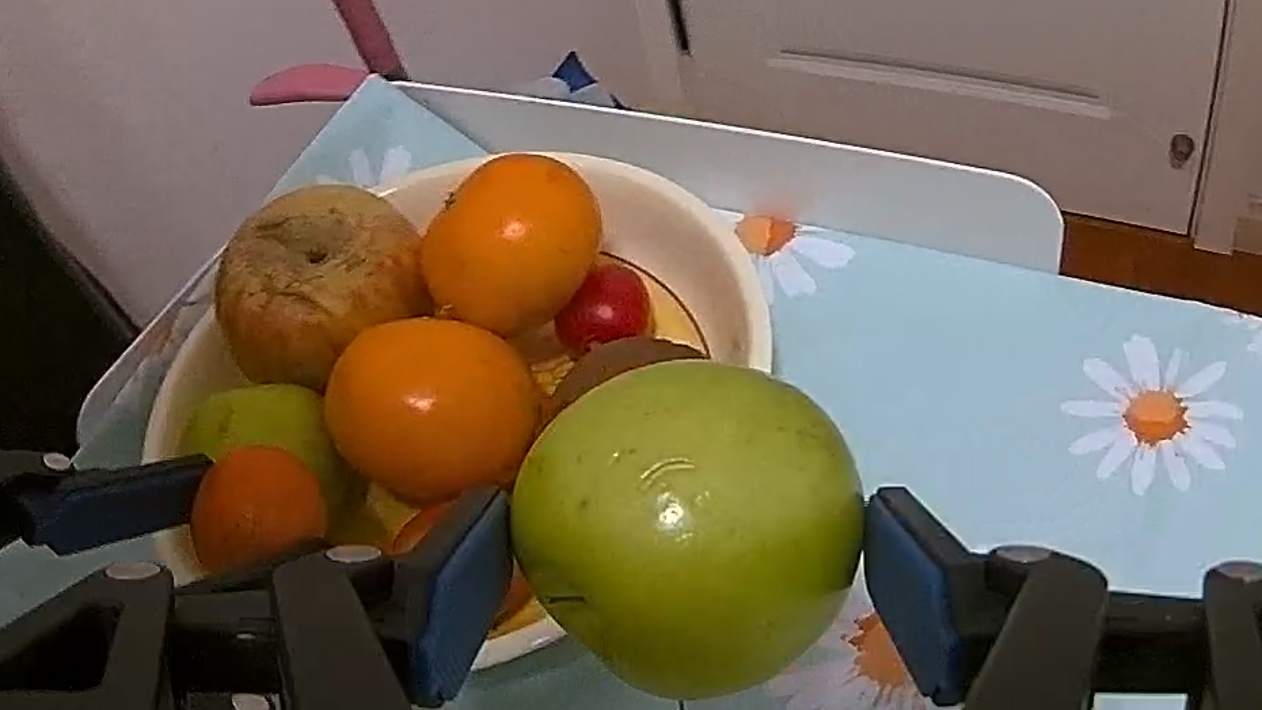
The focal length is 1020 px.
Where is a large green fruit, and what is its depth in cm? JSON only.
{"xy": [692, 507], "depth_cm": 12.1}
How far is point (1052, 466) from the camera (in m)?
0.27
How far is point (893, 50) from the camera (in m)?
1.34
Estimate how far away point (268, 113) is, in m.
0.92
